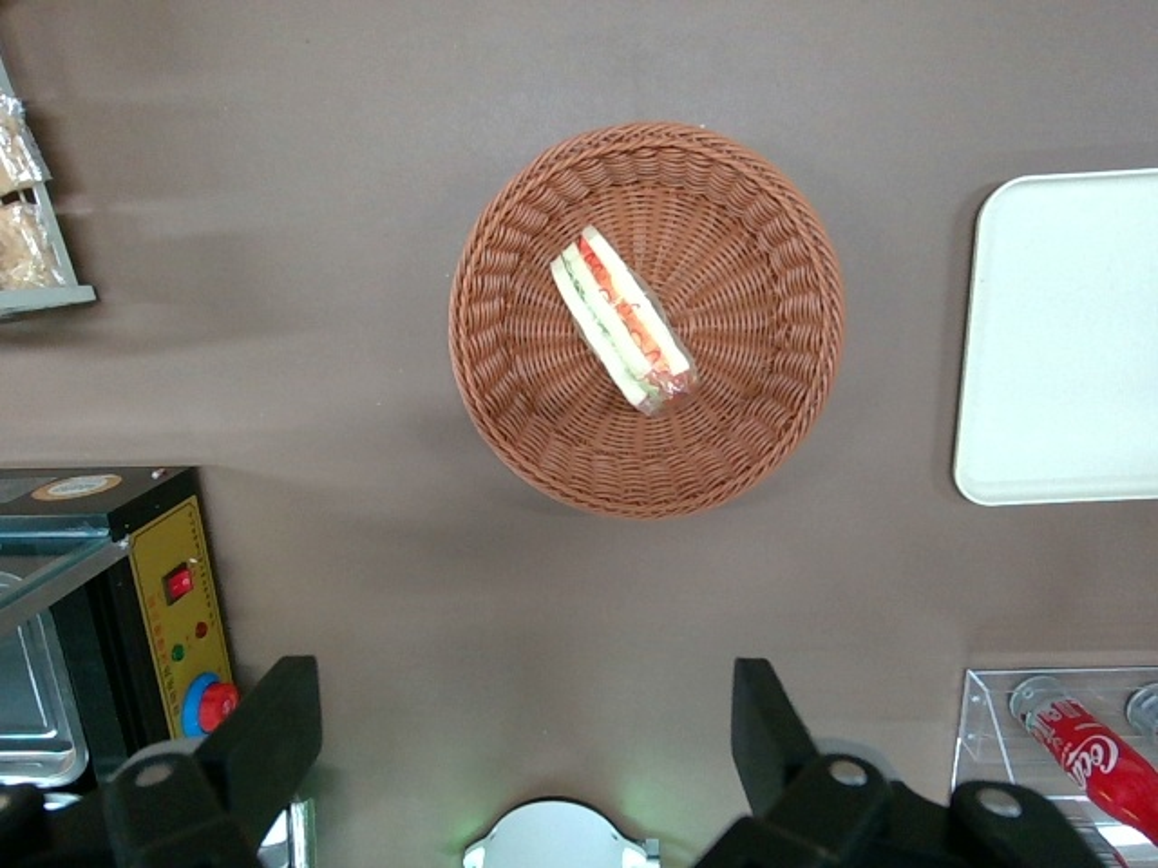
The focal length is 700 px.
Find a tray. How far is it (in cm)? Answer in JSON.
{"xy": [1059, 387], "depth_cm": 57.7}
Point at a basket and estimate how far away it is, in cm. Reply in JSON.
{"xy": [701, 216], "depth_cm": 53.6}
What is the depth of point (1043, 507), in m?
0.607
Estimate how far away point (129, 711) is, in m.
0.545
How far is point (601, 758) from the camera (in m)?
0.696
